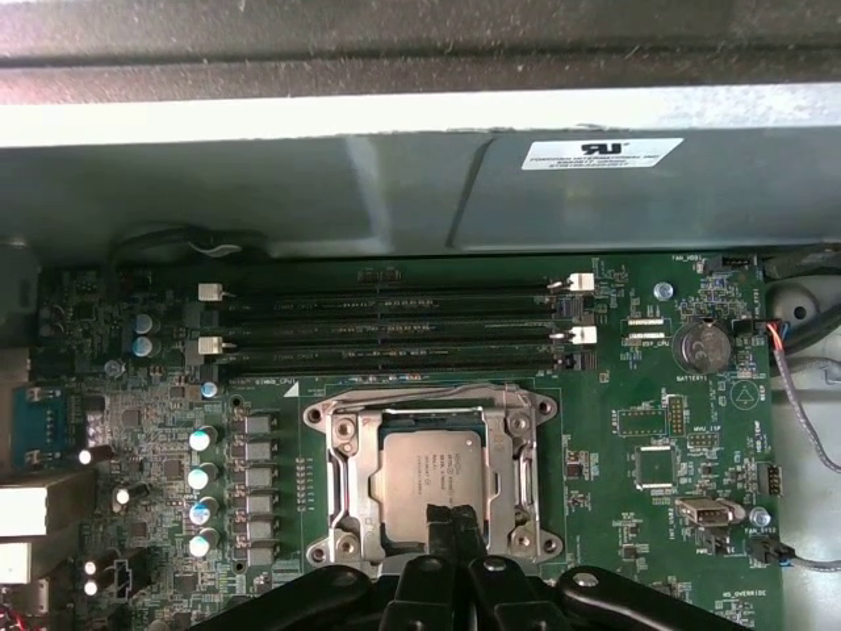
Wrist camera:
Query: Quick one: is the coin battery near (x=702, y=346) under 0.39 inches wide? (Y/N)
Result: N.
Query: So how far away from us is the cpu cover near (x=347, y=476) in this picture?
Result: About 20.6 centimeters from the camera.
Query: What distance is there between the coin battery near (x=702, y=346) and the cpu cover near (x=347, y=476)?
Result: Best guess: 15.3 centimeters.
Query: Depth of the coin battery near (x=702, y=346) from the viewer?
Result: It's 21.0 centimeters away.
